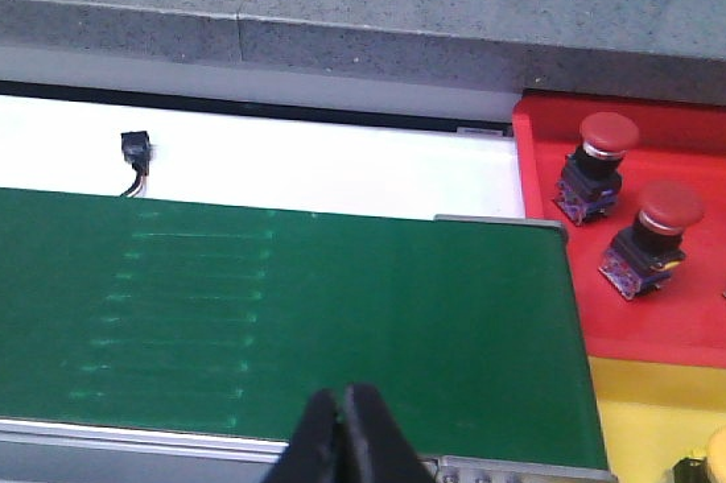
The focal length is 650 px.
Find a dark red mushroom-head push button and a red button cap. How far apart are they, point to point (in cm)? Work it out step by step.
Dark red mushroom-head push button: pixel (590, 182), depth ≈ 45.4 cm
Red button cap: pixel (609, 131), depth ≈ 43.1 cm
Gap across the image ≈ 3.1 cm
Depth gap = 45.4 - 43.1 = 2.3 cm
Distance = √(gap across the image² + depth gap²) = √(3.1² + 2.3²) = 3.9 cm
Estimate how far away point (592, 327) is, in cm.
42.1
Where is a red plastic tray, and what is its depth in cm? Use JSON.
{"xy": [705, 147], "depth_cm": 52.8}
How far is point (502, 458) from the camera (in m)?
0.292
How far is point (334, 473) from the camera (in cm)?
8.6
